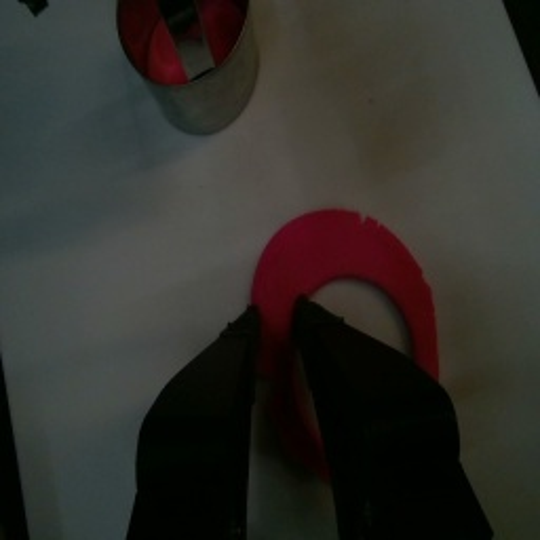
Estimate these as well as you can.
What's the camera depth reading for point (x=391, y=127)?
15.4 centimetres
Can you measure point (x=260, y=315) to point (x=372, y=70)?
10.2 centimetres
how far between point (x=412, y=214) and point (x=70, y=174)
16.6 centimetres
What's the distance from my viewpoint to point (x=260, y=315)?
14.4 centimetres
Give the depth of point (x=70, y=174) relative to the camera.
16.3 centimetres
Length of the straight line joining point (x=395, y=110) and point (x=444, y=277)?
6.2 centimetres
